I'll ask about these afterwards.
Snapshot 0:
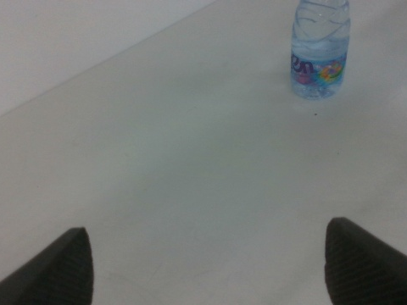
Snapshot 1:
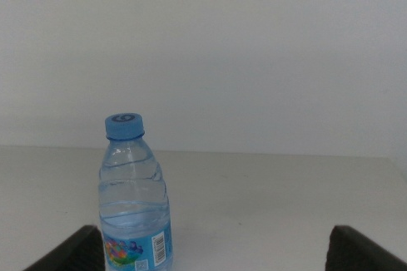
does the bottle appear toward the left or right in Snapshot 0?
right
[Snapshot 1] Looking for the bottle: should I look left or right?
left
